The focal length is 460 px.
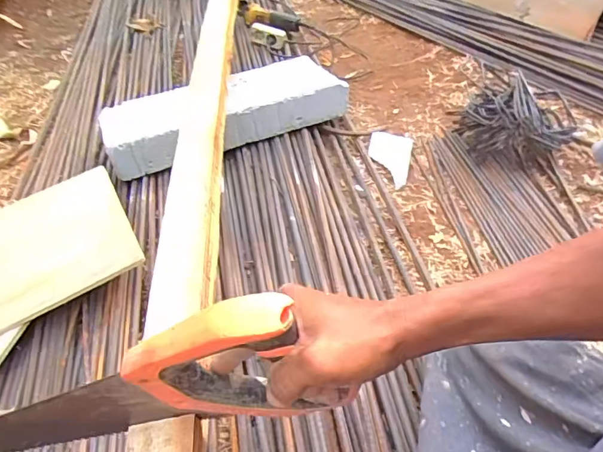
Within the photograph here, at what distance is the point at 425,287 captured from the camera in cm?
81.8

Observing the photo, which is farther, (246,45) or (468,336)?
(246,45)

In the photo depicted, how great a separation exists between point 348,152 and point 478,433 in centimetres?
73.8

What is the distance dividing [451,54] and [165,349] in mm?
1372

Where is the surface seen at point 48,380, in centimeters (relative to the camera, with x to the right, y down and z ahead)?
(-39.2, 24.0, 70.8)

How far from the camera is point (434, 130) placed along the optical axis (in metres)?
1.153

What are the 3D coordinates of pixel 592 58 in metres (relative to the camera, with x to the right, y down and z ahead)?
(0.786, -0.452, 1.236)

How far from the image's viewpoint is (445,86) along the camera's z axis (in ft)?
4.211

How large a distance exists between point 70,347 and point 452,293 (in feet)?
2.174

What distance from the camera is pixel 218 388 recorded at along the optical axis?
1.075 ft

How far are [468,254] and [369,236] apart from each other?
19.0 cm

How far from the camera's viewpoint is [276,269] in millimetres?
853

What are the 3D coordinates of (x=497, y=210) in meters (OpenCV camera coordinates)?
(0.403, -0.033, 0.940)

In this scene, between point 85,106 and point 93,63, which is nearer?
point 85,106

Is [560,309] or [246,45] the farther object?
[246,45]

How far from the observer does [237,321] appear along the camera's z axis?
0.271m

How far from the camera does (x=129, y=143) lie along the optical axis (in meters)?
0.954

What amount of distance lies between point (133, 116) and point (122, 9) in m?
0.852

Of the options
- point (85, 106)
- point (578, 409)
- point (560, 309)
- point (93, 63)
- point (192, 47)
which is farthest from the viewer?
point (192, 47)

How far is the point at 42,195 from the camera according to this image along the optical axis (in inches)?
35.55

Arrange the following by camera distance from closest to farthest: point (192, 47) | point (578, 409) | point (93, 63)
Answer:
point (578, 409) < point (93, 63) < point (192, 47)

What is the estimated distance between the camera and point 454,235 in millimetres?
900

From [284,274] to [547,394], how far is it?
0.483m
